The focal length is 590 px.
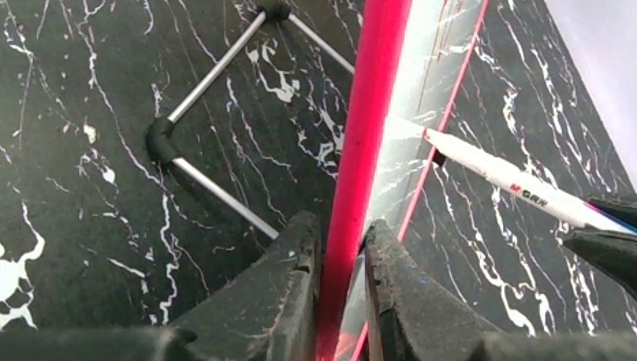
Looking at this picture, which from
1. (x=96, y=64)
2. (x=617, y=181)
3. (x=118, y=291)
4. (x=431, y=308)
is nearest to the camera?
(x=431, y=308)

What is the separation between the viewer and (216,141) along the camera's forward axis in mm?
328

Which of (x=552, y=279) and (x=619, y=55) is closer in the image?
(x=552, y=279)

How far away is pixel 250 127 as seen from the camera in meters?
0.348

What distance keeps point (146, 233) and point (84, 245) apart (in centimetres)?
3.0

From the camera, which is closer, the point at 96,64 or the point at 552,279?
the point at 96,64

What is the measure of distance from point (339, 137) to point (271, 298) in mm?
310

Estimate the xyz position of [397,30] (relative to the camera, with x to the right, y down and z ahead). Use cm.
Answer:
(1.2, -2.2, 8.6)

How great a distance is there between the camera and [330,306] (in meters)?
0.125

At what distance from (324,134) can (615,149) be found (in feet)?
1.770

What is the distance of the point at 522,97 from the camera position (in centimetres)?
61.3

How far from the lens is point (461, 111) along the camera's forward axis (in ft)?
1.693

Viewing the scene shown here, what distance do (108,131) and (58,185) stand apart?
38 millimetres

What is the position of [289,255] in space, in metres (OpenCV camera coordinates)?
(-0.005, 0.014, 0.113)

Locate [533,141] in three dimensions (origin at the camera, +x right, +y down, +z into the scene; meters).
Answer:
(0.220, -0.040, 0.592)

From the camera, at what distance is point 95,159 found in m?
0.279

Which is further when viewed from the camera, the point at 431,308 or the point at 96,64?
the point at 96,64

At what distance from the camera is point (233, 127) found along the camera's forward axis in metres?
0.340

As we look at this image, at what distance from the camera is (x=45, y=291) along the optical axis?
24.6cm

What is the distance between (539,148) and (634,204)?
39.6 cm

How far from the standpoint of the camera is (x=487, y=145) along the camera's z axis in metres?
0.525

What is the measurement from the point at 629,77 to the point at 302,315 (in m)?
0.772

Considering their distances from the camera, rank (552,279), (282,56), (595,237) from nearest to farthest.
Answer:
(595,237) < (282,56) < (552,279)
